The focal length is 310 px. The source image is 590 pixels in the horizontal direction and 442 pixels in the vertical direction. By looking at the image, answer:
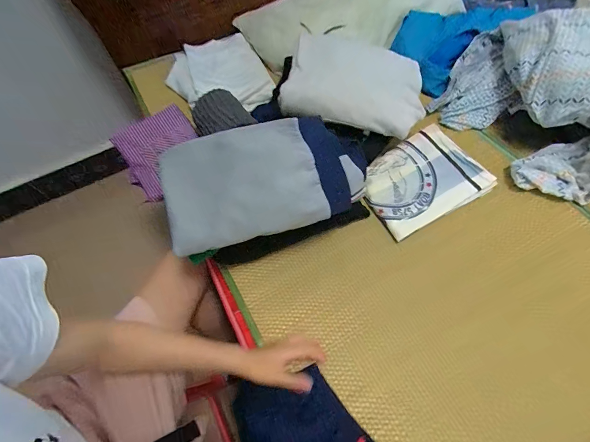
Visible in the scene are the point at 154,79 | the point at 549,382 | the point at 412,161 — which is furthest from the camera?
the point at 154,79

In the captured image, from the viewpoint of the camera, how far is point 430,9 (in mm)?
940

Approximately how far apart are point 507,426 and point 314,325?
344 millimetres

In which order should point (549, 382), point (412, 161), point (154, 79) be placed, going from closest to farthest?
point (549, 382) < point (412, 161) < point (154, 79)

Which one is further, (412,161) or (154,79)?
(154,79)

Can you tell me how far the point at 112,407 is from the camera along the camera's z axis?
454mm

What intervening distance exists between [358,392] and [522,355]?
0.972ft

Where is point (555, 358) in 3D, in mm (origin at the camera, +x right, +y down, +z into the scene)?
(453, 239, 533)

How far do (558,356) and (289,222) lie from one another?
20.62 inches

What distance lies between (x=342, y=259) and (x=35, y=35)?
0.748m

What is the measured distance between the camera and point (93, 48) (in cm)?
61.5

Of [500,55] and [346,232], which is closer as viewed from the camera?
[346,232]

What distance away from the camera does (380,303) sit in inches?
23.67

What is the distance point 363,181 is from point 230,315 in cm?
36.2

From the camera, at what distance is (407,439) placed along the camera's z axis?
1.609 ft

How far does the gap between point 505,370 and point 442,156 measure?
1.504 feet

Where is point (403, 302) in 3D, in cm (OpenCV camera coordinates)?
(21.2, 16.0, 59.9)

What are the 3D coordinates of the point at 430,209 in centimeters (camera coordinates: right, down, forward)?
(30.0, -2.5, 68.0)

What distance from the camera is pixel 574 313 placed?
0.563m

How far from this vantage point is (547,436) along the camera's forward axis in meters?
0.480

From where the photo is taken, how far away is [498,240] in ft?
2.100

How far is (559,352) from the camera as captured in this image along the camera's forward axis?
53.7cm

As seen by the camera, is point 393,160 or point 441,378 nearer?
point 441,378
